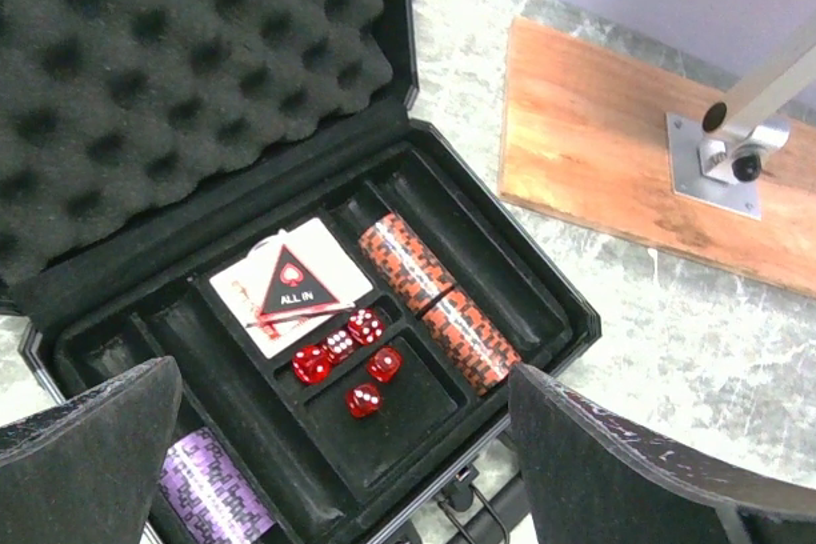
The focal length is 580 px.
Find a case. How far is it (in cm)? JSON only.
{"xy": [110, 128], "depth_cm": 31.6}
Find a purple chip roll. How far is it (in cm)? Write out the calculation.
Pixel: (211, 496)
Edges: (181, 518), (240, 475)
Apparent size = √((240 - 181)² + (518 - 475)²) = 73 px
Real size ≈ 3.7 cm
Distance from the camera = focal length · real size / apparent size = 580 · 3.7 / 73 = 29.4 cm
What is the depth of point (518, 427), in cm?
14.1
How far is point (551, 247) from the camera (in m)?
0.493
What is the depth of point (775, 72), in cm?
45.4
